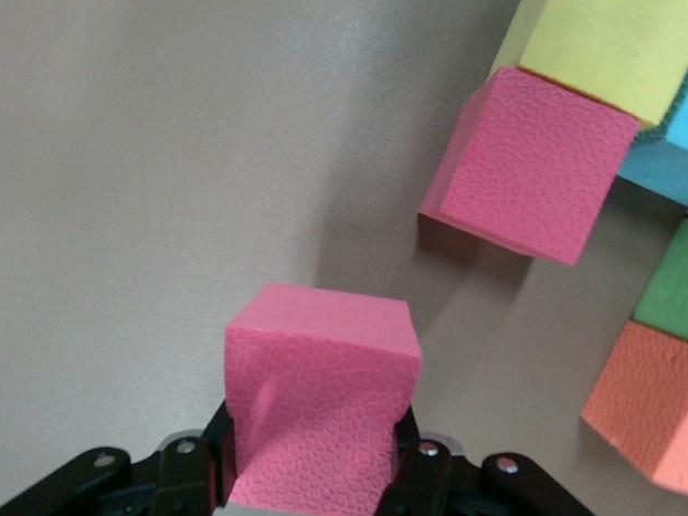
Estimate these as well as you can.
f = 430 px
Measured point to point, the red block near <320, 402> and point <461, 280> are 0.126 m apart.
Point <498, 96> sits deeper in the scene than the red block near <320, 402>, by 0.034 m.
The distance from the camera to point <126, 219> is 0.230 m.
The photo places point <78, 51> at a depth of 0.221 m.
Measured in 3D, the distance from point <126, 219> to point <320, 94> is 0.123 m.
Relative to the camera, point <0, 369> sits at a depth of 0.242 m.
